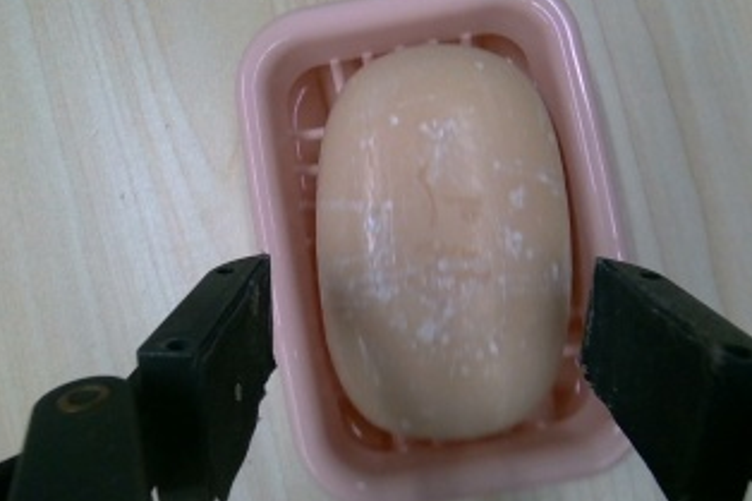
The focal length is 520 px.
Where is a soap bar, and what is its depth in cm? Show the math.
Pixel: (444, 252)
Opposite edges: (443, 46), (443, 439)
Size in the image = 439 − 46 = 393 px
Physical size ≈ 8.8 cm
Distance from the camera = focal length × physical size ÷ size in the image = 520 × 8.8 ÷ 393 = 11.6 cm
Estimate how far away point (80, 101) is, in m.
0.16
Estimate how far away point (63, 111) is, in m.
0.16
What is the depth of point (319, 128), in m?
0.13
